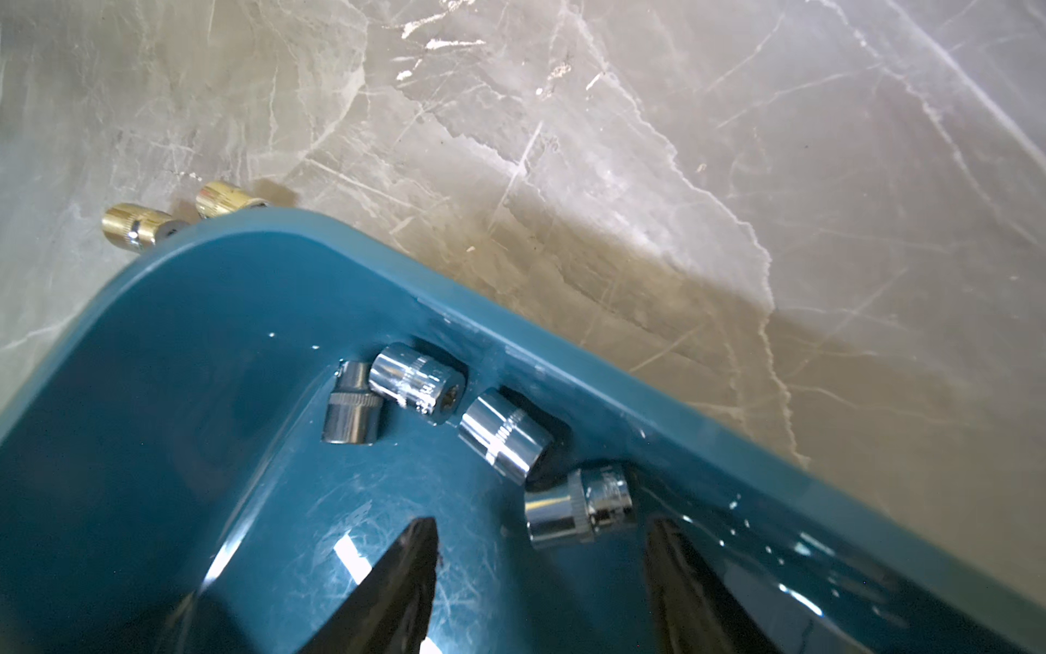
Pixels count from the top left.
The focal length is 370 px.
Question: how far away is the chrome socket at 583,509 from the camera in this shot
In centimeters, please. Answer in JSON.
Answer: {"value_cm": 10}

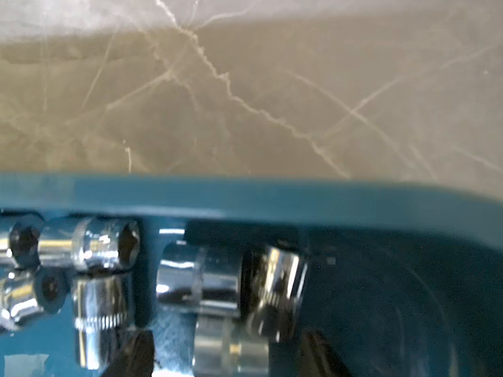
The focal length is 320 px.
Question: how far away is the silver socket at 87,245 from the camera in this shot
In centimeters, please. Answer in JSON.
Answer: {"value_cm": 10}

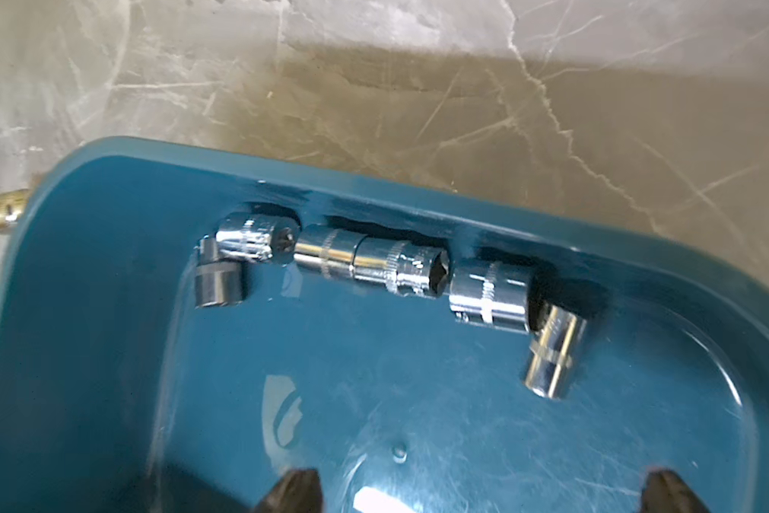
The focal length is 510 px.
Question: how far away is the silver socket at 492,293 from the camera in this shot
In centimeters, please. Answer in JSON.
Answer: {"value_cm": 16}

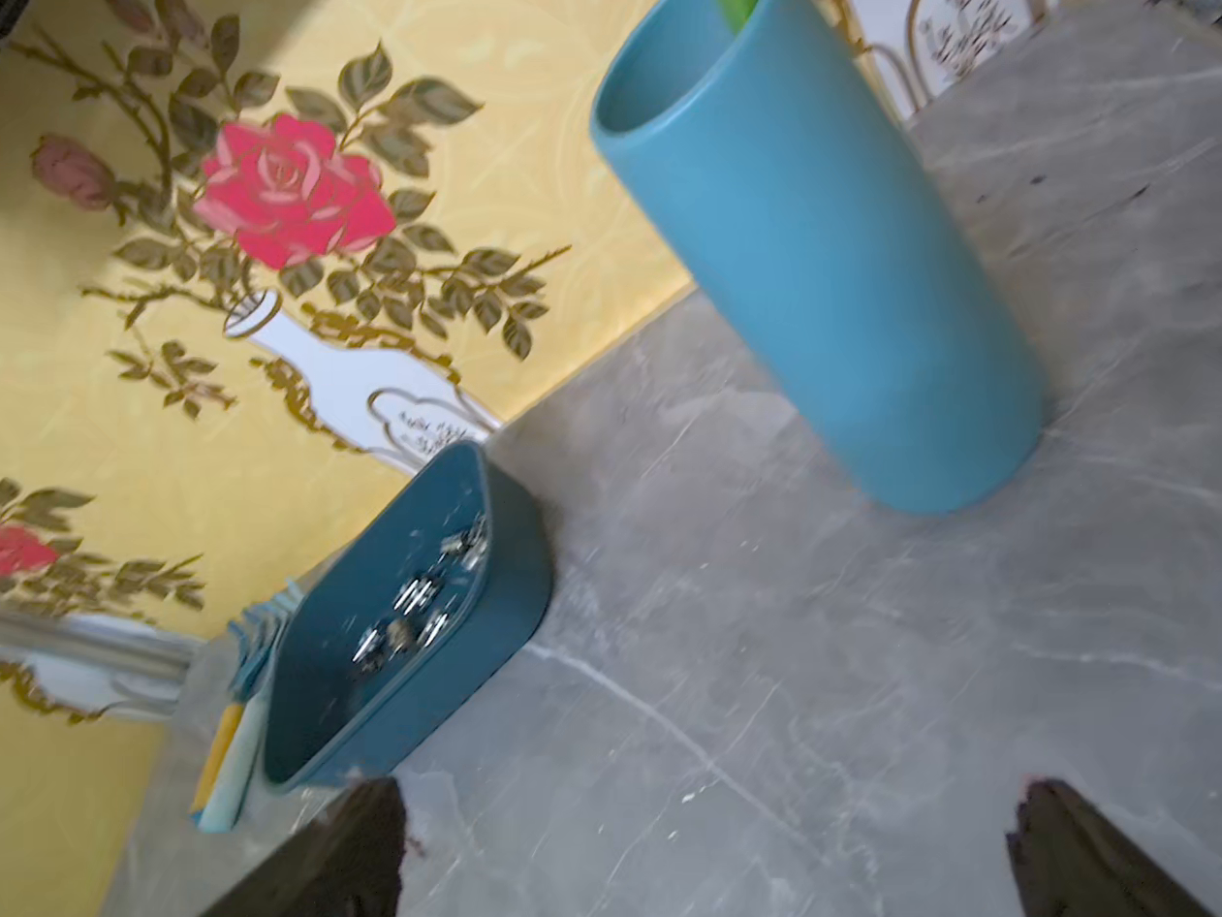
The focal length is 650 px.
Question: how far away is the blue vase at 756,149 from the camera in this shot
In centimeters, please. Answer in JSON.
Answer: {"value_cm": 19}

